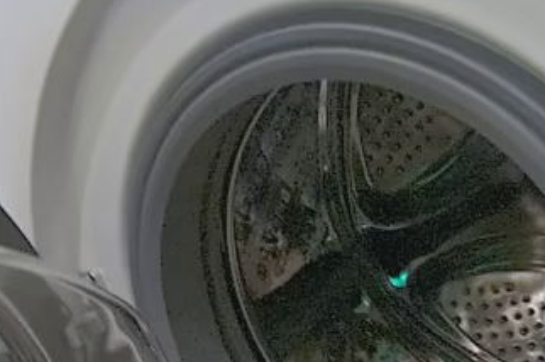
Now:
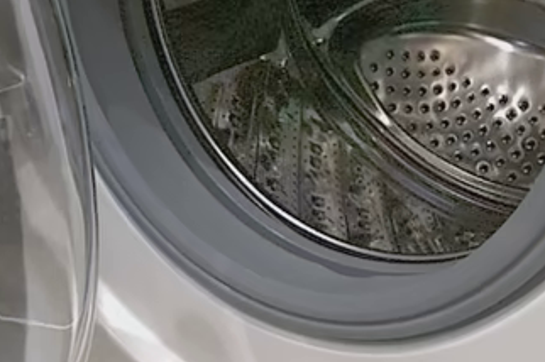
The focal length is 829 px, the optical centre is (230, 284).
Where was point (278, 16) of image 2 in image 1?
[357, 277]
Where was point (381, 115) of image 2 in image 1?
[469, 345]
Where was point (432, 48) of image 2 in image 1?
[504, 281]
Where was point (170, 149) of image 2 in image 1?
out of view
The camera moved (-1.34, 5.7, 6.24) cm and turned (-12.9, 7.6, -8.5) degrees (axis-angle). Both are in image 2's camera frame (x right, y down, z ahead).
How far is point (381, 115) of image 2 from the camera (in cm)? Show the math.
Same point in image 1: (469, 345)
Lens distortion: small
With the camera's turn undone = (469, 345) rotated by (12.9, -7.6, 8.5) degrees = (357, 185)
Disparity in y = 185 − 115 = 70 px
Pixels from centre = 185 − 284 = -99 px
Depth = (focal length × move down − pixels from centre × move ahead) / disparity = (829 × 5.7 − (-99) × 6.24) / 70 = (4725.3 − (-617.76)) / 70 = 5343.06 / 70 = 76.3 cm
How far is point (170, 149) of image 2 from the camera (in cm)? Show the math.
Same point in image 1: out of view, so can't triangulate
Depth ≈ 52.9 cm
